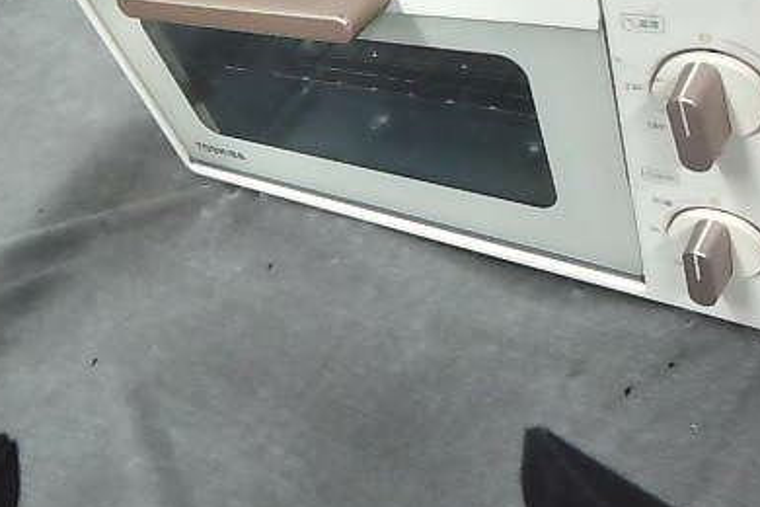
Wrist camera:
> left/right distance from the fingertips to the handle at (328, 12)
A: 0.8 inches left
B: 0.8 inches right
B
> Before grasping the cream oven at (550, 28), what lateral and vertical alignment move is needed?
A: 3.8 inches left / 1.3 inches down
B: 3.8 inches left / 1.3 inches up
C: 3.8 inches right / 1.3 inches up
D: 3.8 inches right / 1.3 inches down
C
> How far in front of the tool tip does the cream oven at (550, 28) sit along the gripper's axis, ignoring sideways offset?
A: 49.0 inches
B: 26.8 inches
C: 14.6 inches
D: 8.0 inches
D
> how about the handle at (328, 12), up or down from the gripper's centerline in the gripper cam?
A: down
B: up
B
> Please estimate how far the handle at (328, 12) lies ahead of the gripper tips along its pointing axis.
A: 4.3 inches
B: 9.0 inches
B
